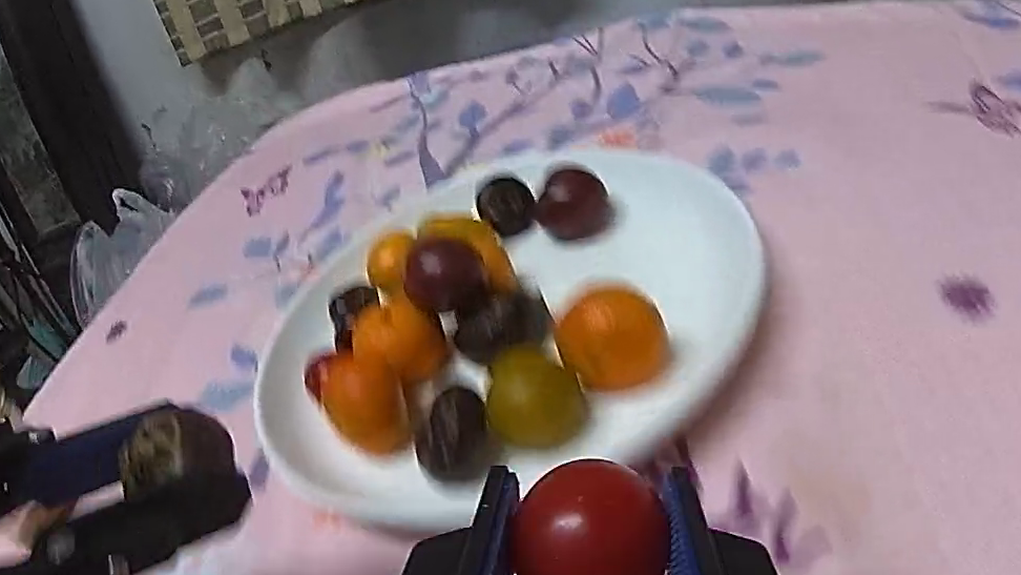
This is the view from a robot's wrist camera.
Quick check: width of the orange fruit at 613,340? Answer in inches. Around 1.6 inches across.
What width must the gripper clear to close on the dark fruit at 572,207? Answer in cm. Probably around 3.9 centimetres.
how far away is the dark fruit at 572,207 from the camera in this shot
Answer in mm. I'd say 338 millimetres.
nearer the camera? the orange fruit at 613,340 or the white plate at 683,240 The orange fruit is closer to the camera.
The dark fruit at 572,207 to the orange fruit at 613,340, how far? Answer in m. It's about 0.121 metres.
